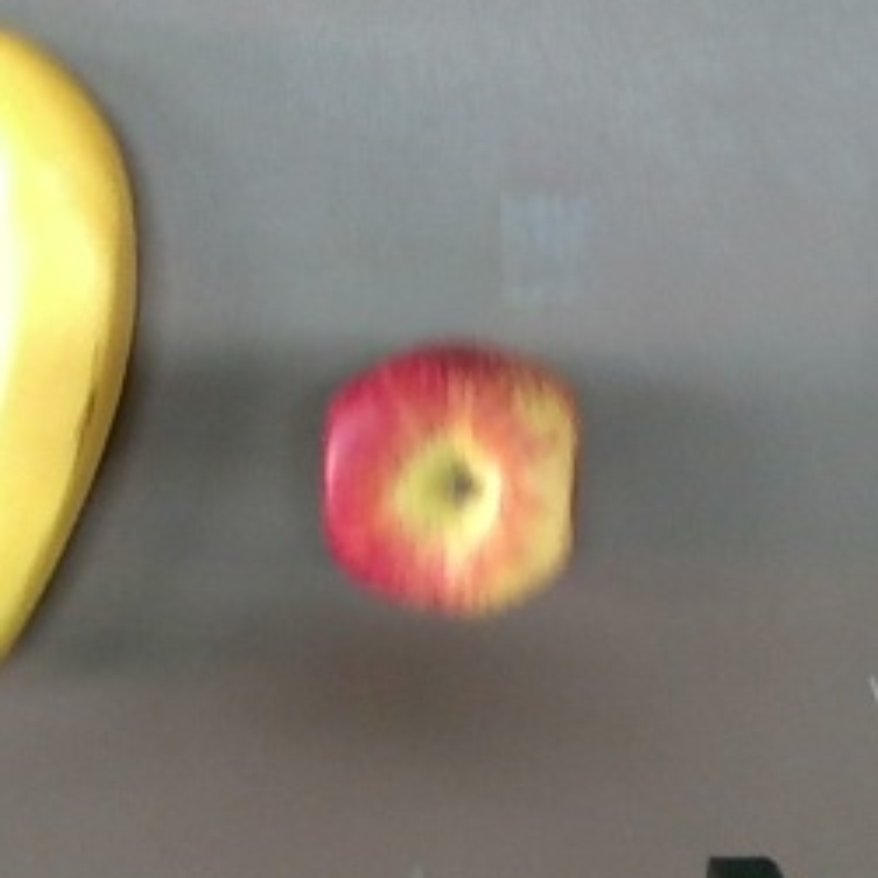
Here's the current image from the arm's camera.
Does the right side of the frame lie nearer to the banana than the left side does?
no
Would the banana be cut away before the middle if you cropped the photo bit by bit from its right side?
no
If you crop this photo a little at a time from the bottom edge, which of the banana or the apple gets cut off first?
the apple
